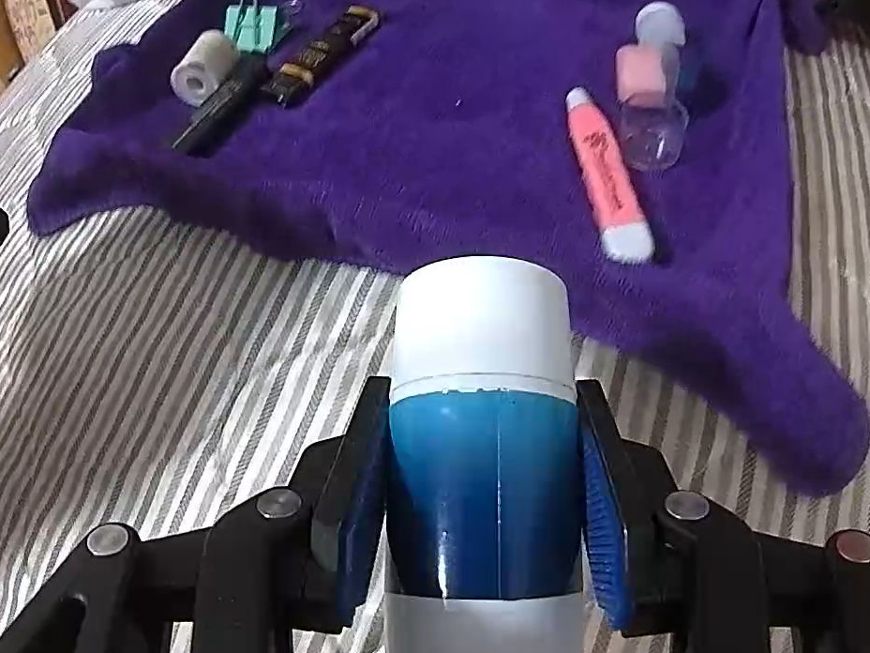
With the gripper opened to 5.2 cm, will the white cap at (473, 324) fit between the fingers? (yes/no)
Yes.

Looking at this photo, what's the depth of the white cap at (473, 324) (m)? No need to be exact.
Approximately 0.10 m.

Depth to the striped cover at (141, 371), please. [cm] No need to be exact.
Approximately 20 cm.

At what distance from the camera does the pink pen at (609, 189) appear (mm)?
Approximately 204 mm.

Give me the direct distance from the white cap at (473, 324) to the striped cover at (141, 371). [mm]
Approximately 172 mm.

